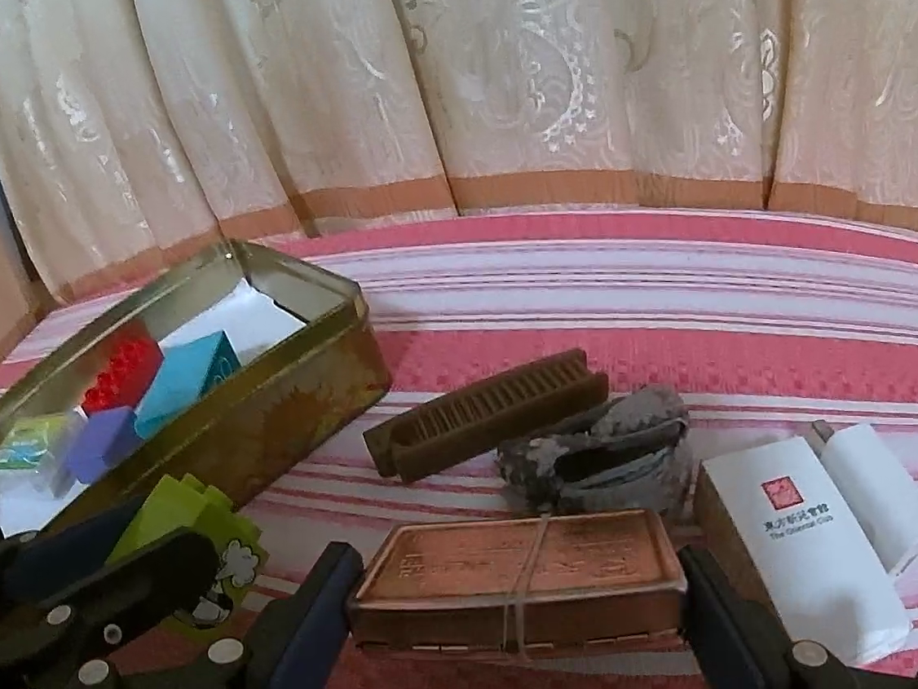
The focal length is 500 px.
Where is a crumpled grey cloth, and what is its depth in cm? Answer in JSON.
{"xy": [599, 459], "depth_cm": 14.4}
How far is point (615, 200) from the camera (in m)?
0.39
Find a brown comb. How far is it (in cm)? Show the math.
Pixel: (485, 418)
Edges: (373, 460), (594, 371)
Size in the image = sqrt((594 - 373)**2 + (460 - 371)**2) = 238 px
Physical size ~ 9.6 cm
Distance from the camera = focal length * physical size / size in the image = 500 * 9.6 / 238 = 20.2 cm
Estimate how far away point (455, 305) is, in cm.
28.7
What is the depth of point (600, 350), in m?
0.24
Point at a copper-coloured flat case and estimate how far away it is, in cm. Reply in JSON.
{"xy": [522, 581], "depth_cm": 9.8}
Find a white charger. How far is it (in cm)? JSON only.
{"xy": [876, 492], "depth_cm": 11.7}
